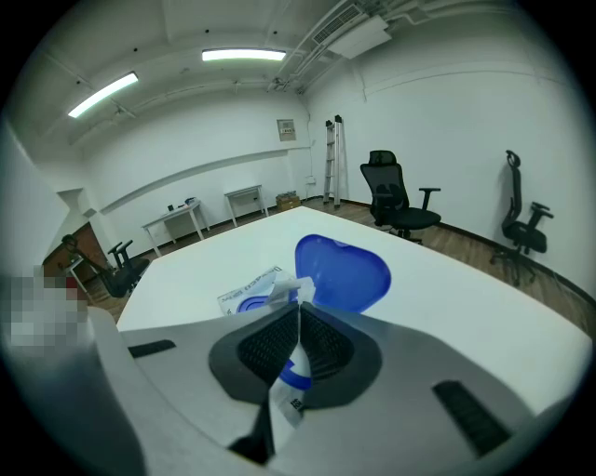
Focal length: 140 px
camera distance: the surface at (181, 144) less than the surface at (315, 119)?
(A) Yes (B) No
A
Kindly provide the distance between the surface at (305, 152) and the surface at (358, 111).
(A) 1.69 meters (B) 0.81 meters (C) 0.39 meters (D) 0.19 meters
A
Can you tell how far the surface at (239, 152) is from the camera?
(A) 1.59 meters (B) 2.67 meters (C) 4.48 meters
B
Depth estimate for the surface at (358, 111), please.
(A) 1.03 meters (B) 1.89 meters
B
What is the distance between the camera and the surface at (205, 125)?
(A) 3.66 meters (B) 1.21 meters (C) 2.11 meters
C
Figure out whether the surface at (409, 173) or the surface at (305, 152) is nearer the camera.
(A) the surface at (305, 152) (B) the surface at (409, 173)
B
What's the straight distance from the surface at (315, 119) over to the surface at (239, 152)?
(A) 1.35 meters (B) 2.77 meters (C) 3.96 meters (D) 1.93 meters
D
